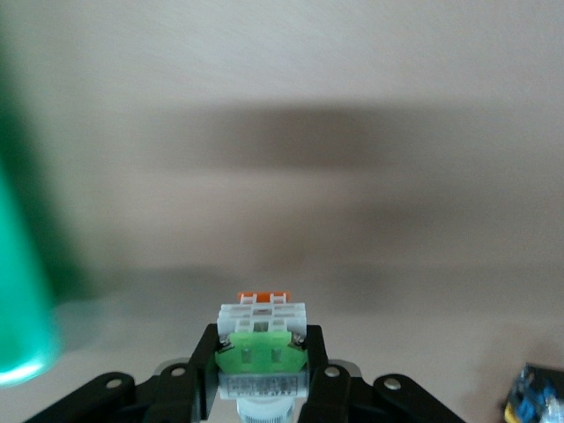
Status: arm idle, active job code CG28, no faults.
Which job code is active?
CG28
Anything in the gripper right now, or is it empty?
A small white and green plastic part
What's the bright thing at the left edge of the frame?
It's a blurry, glossy teal-green object, only partly in view, and I can't tell exactly what it is.
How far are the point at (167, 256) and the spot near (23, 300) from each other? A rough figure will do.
~7 centimeters
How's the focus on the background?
Very blurry
